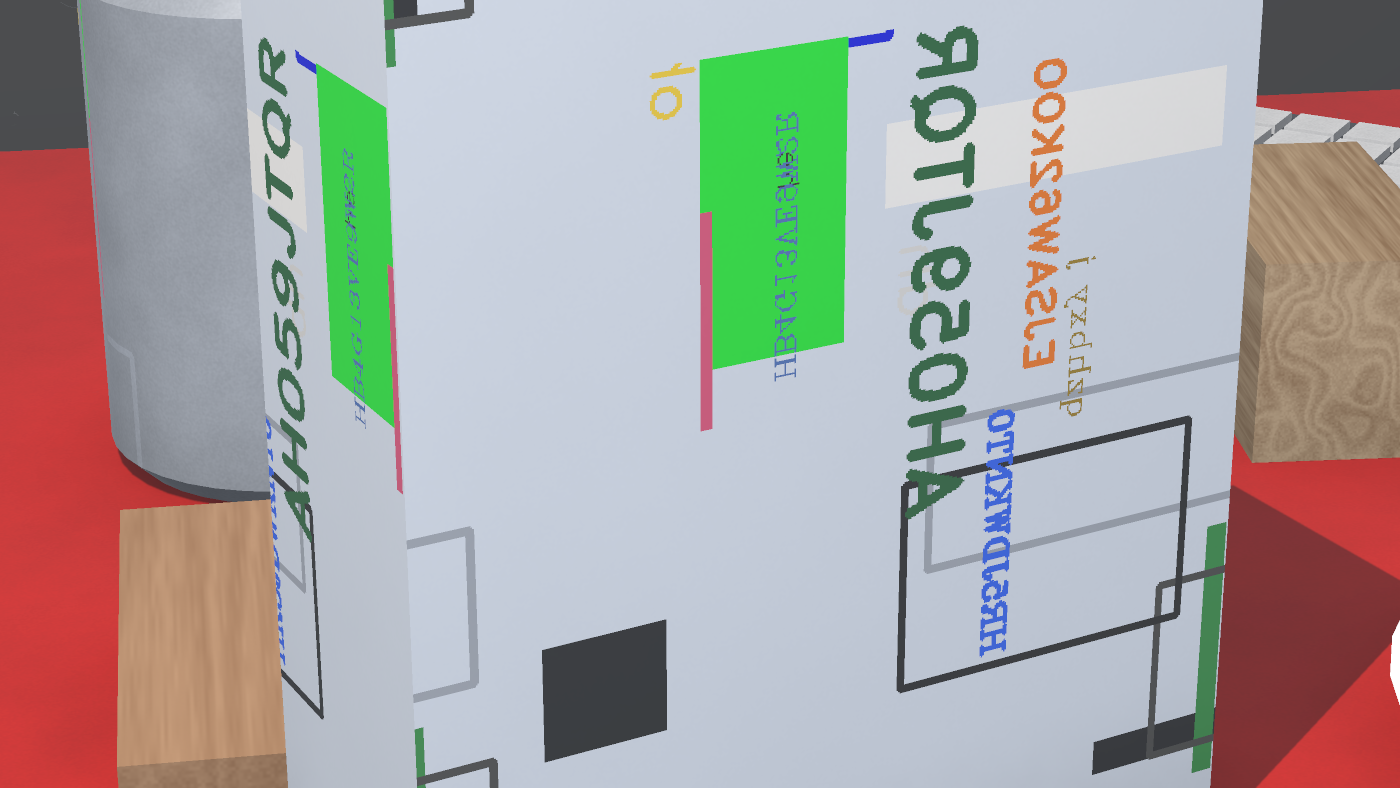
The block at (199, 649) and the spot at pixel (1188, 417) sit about 8 inches from each other.
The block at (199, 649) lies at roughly 24 inches from the camera.
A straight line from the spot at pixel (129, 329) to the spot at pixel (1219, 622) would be 11 inches long.
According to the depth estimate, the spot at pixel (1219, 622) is 23 inches from the camera.
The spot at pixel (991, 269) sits 21 inches from the camera.
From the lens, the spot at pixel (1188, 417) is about 22 inches away.
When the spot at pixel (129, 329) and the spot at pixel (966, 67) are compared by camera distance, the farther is the spot at pixel (129, 329).
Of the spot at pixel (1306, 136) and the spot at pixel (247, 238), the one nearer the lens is the spot at pixel (247, 238).
